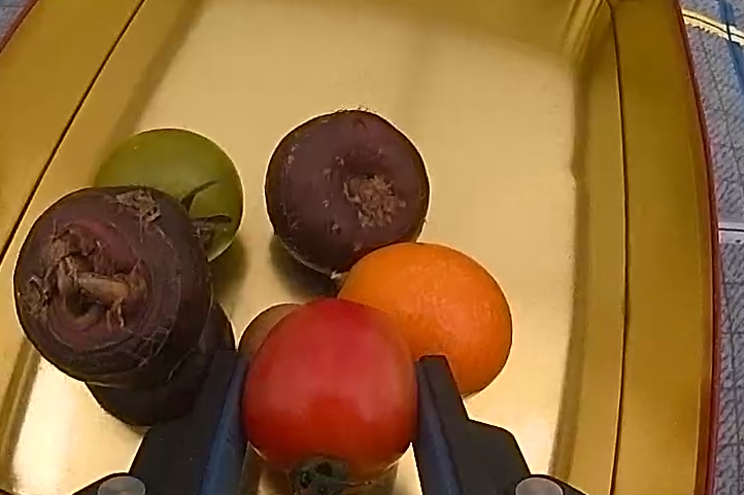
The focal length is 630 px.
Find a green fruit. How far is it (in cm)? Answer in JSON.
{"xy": [177, 163], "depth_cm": 14.5}
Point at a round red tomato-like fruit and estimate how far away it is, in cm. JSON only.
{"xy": [332, 376], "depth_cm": 10.0}
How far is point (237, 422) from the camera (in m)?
0.10
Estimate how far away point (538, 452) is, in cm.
14.7
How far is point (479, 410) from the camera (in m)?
0.15
